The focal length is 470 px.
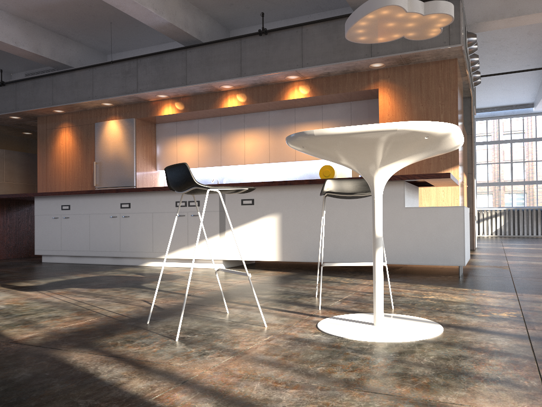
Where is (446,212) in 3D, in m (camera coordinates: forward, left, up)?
(4.36, -1.45, 0.01)

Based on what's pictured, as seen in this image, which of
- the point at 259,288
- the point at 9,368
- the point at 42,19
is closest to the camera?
the point at 9,368

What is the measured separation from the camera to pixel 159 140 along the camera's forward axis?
9014 mm

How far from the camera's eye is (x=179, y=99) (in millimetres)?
8159

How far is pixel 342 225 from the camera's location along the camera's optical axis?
4.77 metres

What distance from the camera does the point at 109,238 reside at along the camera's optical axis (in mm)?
5998

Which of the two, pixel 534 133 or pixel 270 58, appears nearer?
pixel 270 58

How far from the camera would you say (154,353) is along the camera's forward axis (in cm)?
193

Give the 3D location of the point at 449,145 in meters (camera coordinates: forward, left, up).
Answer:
(2.23, -0.76, 0.32)

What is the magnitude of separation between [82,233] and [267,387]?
17.7 ft

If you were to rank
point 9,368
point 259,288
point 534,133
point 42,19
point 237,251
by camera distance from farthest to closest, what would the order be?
point 534,133, point 42,19, point 237,251, point 259,288, point 9,368

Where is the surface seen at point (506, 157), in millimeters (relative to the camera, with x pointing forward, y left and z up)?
(14525, -6671, 1737)

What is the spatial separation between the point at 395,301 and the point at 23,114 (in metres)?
9.03

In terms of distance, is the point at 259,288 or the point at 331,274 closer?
the point at 259,288

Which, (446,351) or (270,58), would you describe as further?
(270,58)

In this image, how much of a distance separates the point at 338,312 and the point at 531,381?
1309 millimetres

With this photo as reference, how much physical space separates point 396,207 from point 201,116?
16.3ft

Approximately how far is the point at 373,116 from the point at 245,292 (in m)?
4.63

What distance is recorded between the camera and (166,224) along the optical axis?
222 inches

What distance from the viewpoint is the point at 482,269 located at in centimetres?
500

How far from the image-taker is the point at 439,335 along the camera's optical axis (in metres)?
2.17

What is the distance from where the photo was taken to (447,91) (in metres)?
6.38

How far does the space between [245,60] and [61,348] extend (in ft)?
19.1
